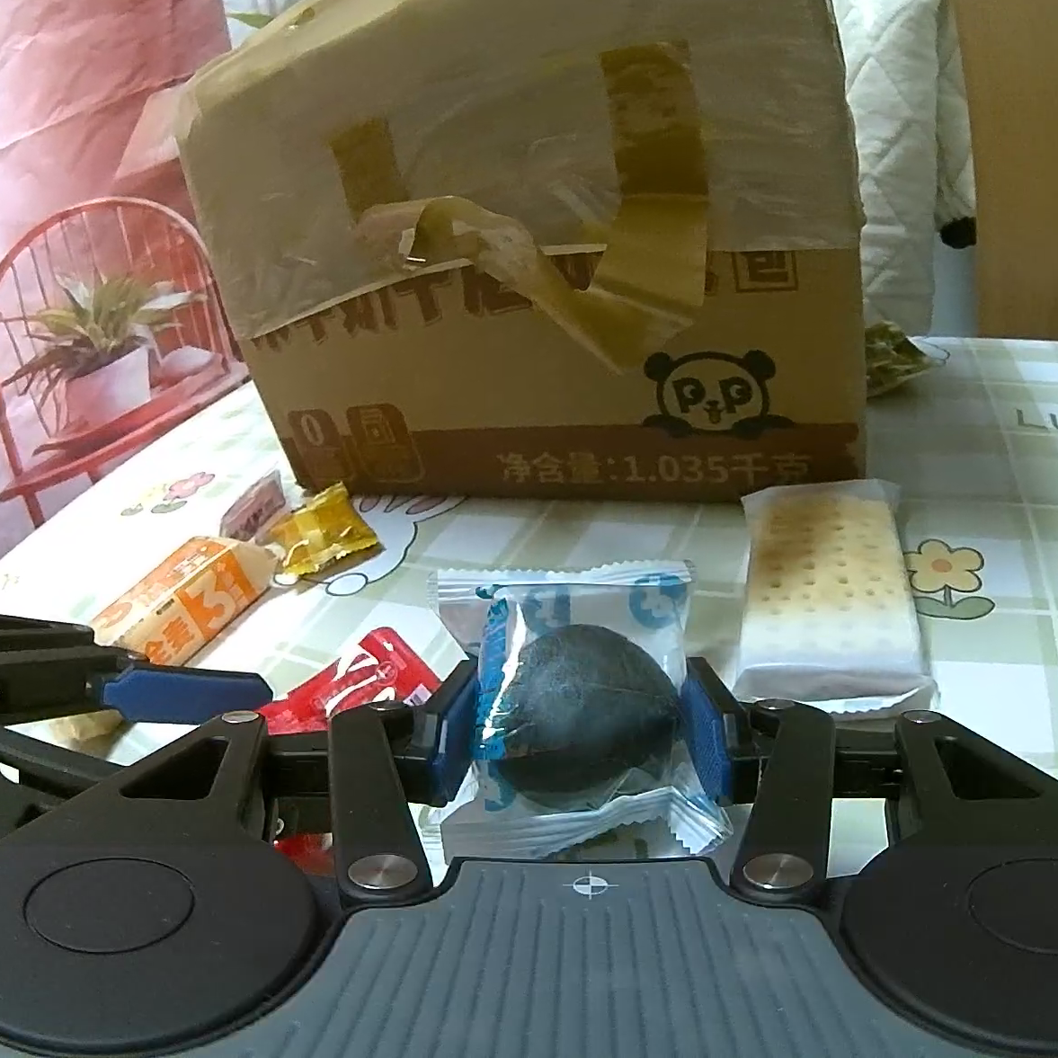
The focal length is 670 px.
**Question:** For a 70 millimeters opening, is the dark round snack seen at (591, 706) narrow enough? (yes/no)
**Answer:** Yes

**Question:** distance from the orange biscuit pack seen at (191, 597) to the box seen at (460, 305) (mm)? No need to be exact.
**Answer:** Straight line: 164 millimeters.

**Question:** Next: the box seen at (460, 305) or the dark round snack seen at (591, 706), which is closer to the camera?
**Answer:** The dark round snack, it seems.

